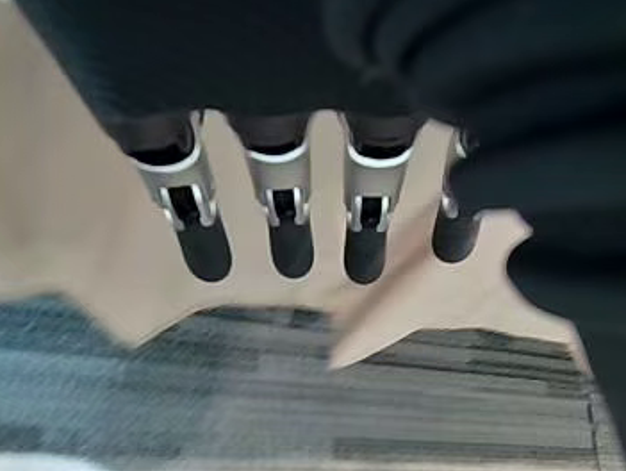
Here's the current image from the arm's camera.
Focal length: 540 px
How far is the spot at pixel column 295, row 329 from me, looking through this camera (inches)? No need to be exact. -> I'd say 26 inches.
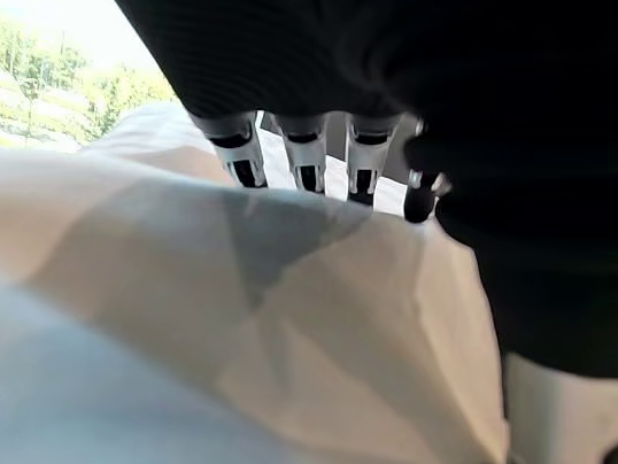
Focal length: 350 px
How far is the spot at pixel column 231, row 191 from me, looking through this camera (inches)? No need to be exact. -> I'd say 6 inches.
